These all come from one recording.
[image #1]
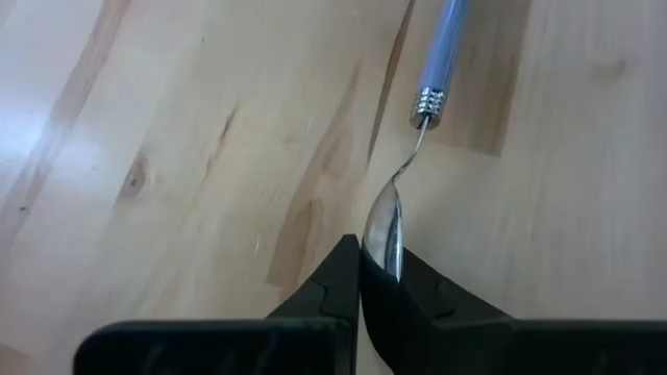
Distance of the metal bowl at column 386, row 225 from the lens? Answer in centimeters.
9.1

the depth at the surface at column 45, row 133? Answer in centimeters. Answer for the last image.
13.5

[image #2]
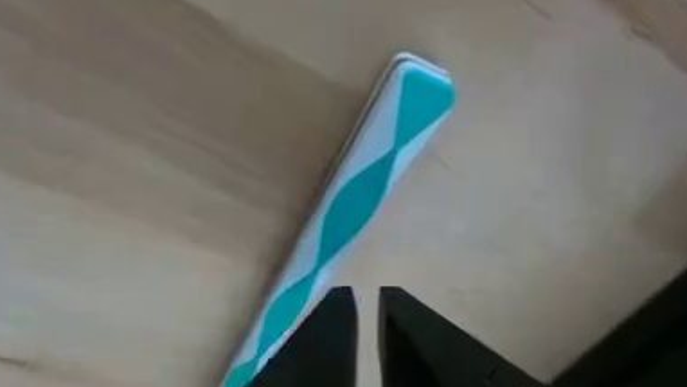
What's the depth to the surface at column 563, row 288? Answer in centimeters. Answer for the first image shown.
10.7

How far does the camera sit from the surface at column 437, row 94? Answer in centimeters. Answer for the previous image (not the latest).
10.5

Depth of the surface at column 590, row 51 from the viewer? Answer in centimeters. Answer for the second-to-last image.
12.4

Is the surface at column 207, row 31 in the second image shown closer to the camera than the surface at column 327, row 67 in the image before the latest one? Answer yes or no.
Yes

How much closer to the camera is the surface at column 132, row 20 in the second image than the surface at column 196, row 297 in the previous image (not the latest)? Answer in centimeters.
2.1

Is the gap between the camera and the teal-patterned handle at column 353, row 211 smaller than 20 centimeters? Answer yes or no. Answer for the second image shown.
Yes

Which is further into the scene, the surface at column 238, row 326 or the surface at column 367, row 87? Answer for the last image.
surface at column 238, row 326

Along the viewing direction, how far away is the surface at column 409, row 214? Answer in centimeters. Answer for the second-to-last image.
11.6

